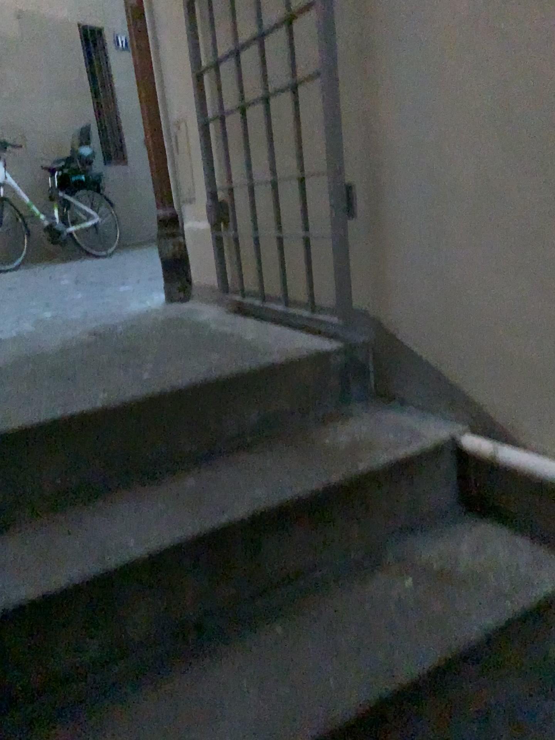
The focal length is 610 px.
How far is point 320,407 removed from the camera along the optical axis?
155 centimetres

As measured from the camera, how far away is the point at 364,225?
1.53 metres

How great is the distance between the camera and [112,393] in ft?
4.34

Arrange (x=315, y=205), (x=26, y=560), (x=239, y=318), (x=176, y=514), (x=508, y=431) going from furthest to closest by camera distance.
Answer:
(x=239, y=318), (x=315, y=205), (x=508, y=431), (x=176, y=514), (x=26, y=560)

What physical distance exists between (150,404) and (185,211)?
1.27 metres

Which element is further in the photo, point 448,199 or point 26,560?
point 448,199

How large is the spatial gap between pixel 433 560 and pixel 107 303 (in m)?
1.77

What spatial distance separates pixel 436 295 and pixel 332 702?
0.85 m

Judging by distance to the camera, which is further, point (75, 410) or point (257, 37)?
point (257, 37)

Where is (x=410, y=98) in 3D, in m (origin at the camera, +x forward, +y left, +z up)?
(1.30, -0.28, 0.56)

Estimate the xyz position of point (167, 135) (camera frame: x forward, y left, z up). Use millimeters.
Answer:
(2375, 420, 875)

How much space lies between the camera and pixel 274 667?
998 millimetres

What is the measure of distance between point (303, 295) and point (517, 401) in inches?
32.0

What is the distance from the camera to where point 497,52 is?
43.0 inches

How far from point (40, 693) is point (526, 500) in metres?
0.97

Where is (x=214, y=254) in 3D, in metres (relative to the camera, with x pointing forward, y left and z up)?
(2.35, 0.24, 0.41)

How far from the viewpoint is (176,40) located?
2.08m

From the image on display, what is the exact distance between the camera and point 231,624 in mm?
1054

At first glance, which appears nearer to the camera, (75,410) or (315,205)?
(75,410)

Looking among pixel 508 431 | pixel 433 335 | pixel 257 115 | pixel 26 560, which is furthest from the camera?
pixel 257 115

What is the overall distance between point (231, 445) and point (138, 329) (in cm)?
66

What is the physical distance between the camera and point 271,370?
4.84 ft

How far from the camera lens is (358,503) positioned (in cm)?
126
